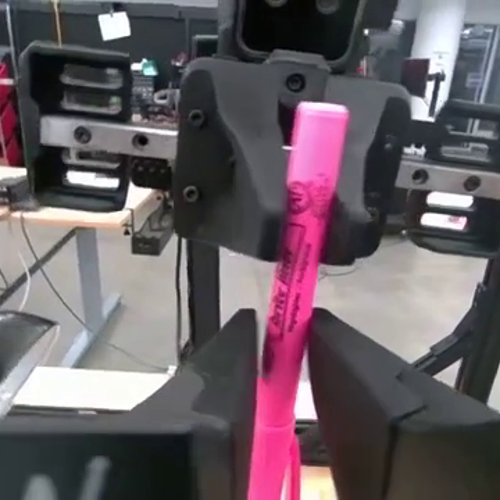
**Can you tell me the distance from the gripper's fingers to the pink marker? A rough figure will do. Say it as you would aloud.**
five centimetres

